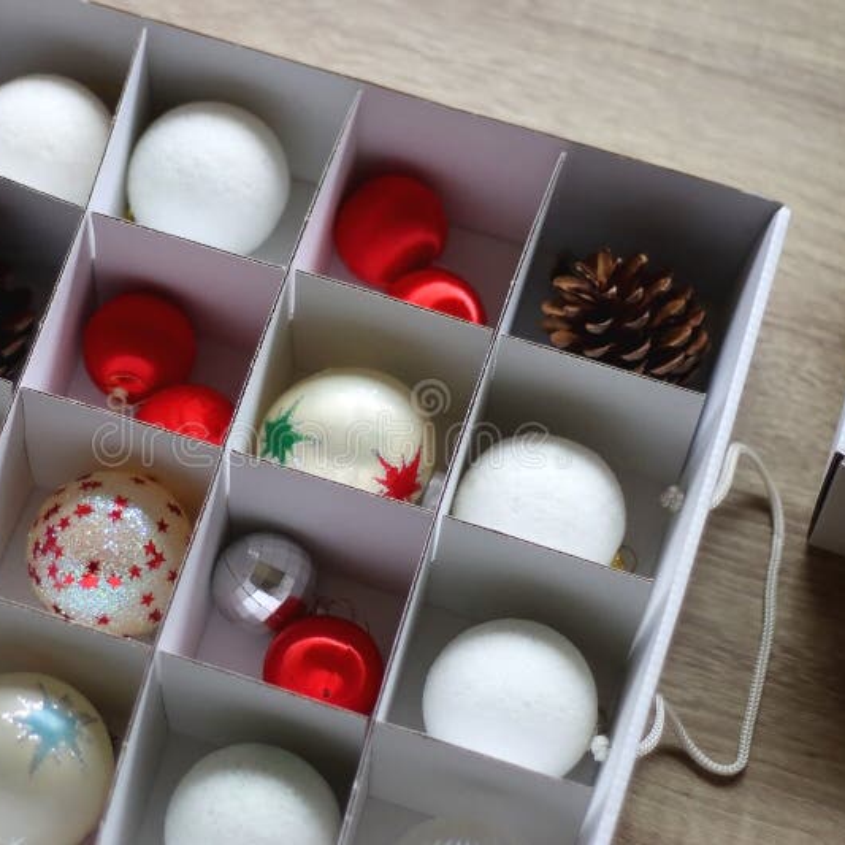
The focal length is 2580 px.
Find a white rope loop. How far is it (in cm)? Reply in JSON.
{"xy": [764, 636], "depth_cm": 95.7}
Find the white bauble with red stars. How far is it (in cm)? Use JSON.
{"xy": [352, 432], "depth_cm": 91.9}
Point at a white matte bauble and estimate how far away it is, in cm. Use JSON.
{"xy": [252, 801], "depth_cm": 87.4}
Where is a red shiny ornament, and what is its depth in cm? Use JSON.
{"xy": [327, 663], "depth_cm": 90.2}
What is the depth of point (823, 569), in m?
0.97
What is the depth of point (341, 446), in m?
0.92
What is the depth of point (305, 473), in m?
0.90
